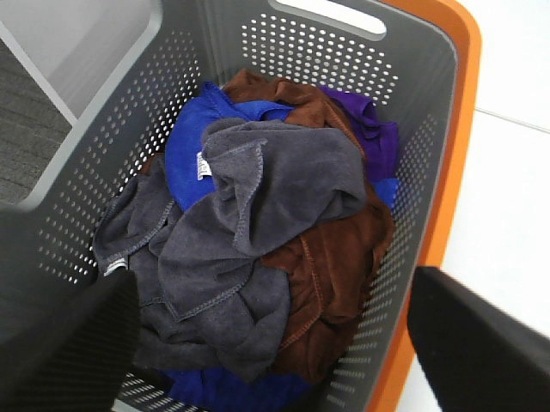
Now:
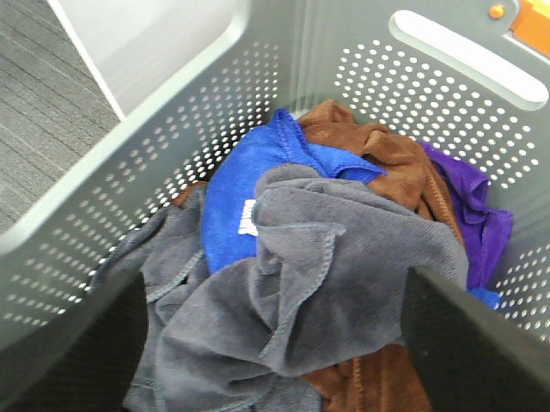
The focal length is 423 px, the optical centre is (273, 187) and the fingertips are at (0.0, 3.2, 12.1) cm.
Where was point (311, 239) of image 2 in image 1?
[247, 155]
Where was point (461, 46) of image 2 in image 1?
[320, 5]
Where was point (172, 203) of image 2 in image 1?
[139, 173]
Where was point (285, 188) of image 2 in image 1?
[223, 133]
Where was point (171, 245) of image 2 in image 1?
[148, 201]
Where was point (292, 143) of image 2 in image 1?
[221, 104]
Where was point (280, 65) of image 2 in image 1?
[196, 48]
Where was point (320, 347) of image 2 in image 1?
[274, 232]
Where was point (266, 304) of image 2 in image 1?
[230, 218]
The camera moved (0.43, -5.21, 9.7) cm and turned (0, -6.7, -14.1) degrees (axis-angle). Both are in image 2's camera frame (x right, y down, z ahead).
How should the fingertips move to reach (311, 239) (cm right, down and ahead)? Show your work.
In image 1: (247, 155)
Lens distortion: small
With the camera's turn undone = (247, 155) rotated by (0, 6.7, 14.1) degrees = (305, 156)
Parallax in y = 156 - 239 = -83 px
Pixels from centre = 156 - 187 = -31 px
Depth = (focal length * move down - pixels from centre * move ahead) / parallax = (423 * (-5.21) - (-31) * 9.7) / (-83) = (-2203.83 - (-300.7)) / (-83) = -1903.13 / (-83) = 22.9 cm
Right of the camera = (x - centre x) * depth / focal length = (311 - 273) * 22.9 / 423 = 2.1 cm
Down from the camera = (y - centre y) * depth / focal length = (239 - 187) * 22.9 / 423 = 2.8 cm
Offset = (right, down, depth) - fingertips = (2.1, 2.8, 22.9) - (0.0, 3.2, 12.1) = (2.1, -0.4, 10.8) cm
Between the fingers? no
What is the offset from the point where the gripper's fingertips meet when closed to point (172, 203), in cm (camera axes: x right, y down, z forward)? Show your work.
In image 1: (139, 173)
Lens distortion: small
With the camera's turn undone = (139, 173) rotated by (0, 6.7, 14.1) degrees = (198, 148)
Parallax in y = 148 - 203 = -55 px
Pixels from centre = 148 - 187 = -39 px
Depth = (focal length * move down - pixels from centre * move ahead) / parallax = (423 * (-5.21) - (-39) * 9.7) / (-55) = (-2203.83 - (-378.3)) / (-55) = -1825.53 / (-55) = 33.2 cm
Right of the camera = (x - centre x) * depth / focal length = (172 - 273) * 33.2 / 423 = -7.9 cm
Down from the camera = (y - centre y) * depth / focal length = (203 - 187) * 33.2 / 423 = 1.3 cm
Offset = (right, down, depth) - fingertips = (-7.9, 1.3, 33.2) - (0.0, 3.2, 12.1) = (-7.9, -1.9, 21.1) cm
Between the fingers? no
